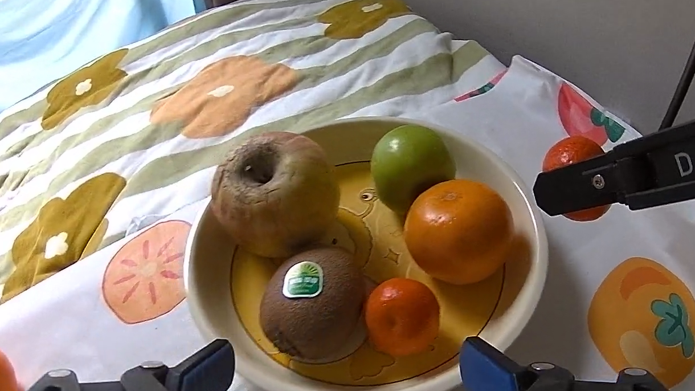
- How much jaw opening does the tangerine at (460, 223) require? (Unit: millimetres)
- 56 mm.
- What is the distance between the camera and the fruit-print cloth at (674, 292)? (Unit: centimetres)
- 21.5 cm.
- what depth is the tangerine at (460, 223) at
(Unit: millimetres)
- 205 mm.
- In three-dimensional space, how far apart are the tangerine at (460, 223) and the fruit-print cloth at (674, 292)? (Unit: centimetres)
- 16.3 cm.
